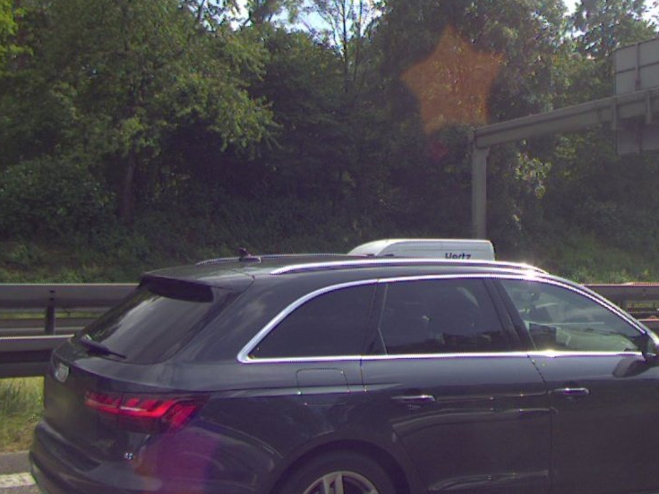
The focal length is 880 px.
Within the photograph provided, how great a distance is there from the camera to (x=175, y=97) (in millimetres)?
33708

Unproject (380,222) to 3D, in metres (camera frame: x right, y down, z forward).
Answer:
(2.37, -1.11, 40.84)

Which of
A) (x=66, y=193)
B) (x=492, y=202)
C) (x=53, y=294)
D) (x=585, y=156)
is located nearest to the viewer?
(x=53, y=294)

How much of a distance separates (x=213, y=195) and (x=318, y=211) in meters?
4.72

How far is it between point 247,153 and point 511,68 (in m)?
14.0

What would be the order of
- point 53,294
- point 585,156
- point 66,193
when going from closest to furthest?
point 53,294, point 66,193, point 585,156

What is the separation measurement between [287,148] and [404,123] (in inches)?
223

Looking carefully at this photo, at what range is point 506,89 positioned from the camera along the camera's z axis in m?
40.8

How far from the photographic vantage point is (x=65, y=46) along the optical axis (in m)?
36.7

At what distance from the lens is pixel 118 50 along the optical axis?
35.5m

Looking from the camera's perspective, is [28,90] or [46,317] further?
[28,90]

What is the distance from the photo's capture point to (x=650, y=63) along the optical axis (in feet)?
93.3

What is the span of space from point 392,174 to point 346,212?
4991 millimetres

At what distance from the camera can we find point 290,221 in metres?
38.5

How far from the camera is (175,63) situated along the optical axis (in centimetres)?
3111

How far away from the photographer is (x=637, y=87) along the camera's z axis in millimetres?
27192

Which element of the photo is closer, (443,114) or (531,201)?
(443,114)

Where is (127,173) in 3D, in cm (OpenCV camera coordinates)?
(-795, -279, 3508)

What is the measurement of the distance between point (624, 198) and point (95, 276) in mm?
50370

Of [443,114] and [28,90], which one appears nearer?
[28,90]

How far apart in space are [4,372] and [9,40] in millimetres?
35425

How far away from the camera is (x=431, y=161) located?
145 ft

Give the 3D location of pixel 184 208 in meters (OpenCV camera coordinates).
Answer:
(-6.10, -1.56, 37.45)
